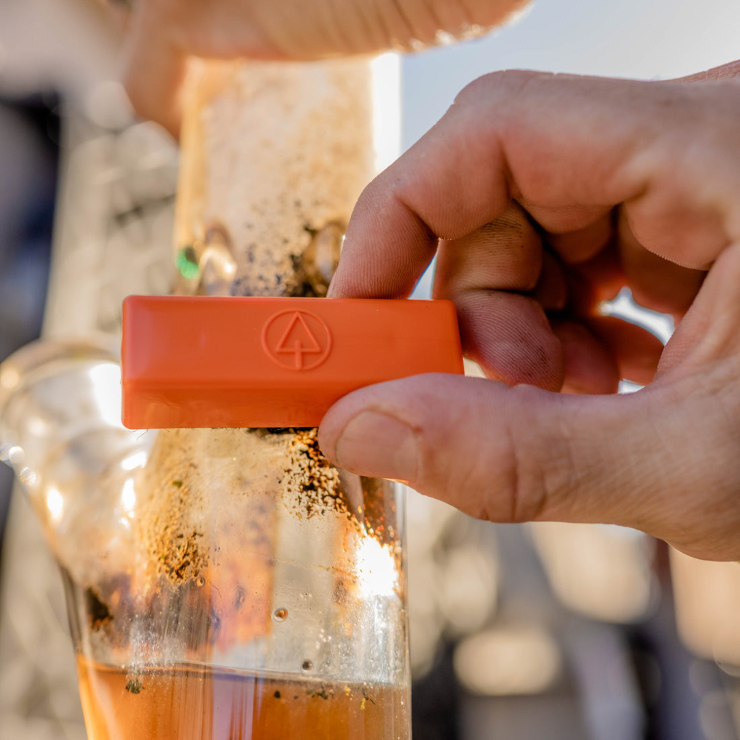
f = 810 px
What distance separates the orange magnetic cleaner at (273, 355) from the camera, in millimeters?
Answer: 144mm
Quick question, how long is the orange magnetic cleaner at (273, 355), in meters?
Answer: 0.060m
